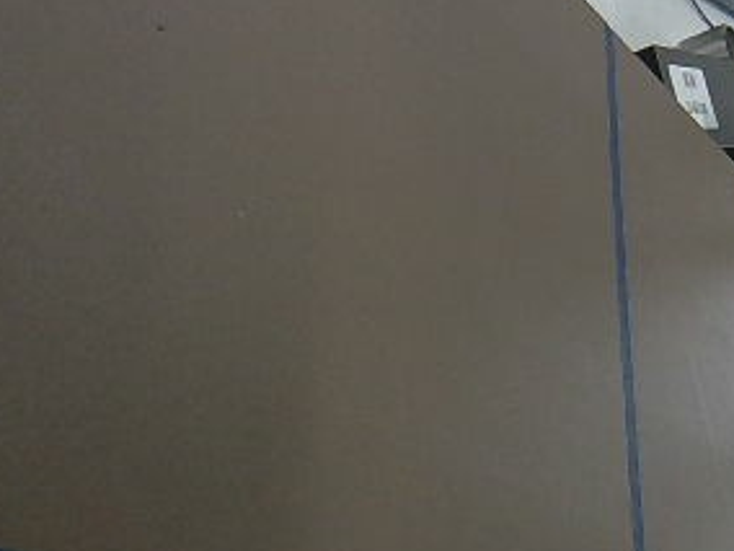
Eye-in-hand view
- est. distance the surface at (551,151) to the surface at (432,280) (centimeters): 15.4
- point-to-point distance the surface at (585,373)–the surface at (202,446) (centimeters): 26.6
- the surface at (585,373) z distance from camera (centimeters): 58.7
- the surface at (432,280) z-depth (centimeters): 50.0
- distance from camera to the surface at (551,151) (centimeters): 62.1
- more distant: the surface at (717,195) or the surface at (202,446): surface at (717,195)
